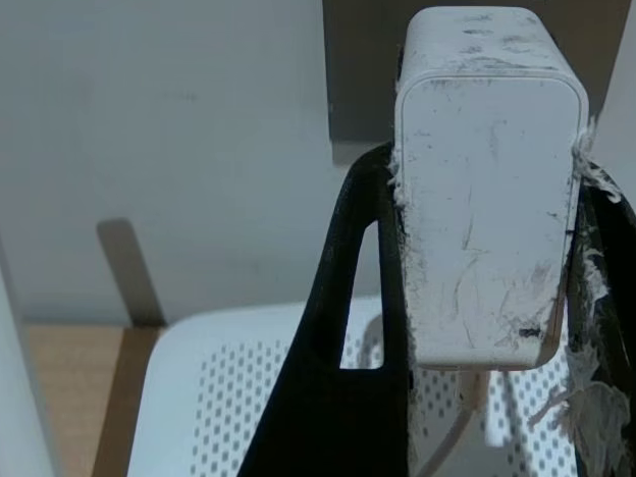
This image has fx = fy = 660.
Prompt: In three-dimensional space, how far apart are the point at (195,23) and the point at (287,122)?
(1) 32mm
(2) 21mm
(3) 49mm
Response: 3

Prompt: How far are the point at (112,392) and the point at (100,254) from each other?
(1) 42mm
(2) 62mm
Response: 2

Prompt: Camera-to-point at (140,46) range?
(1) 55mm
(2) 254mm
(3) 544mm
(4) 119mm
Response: 2

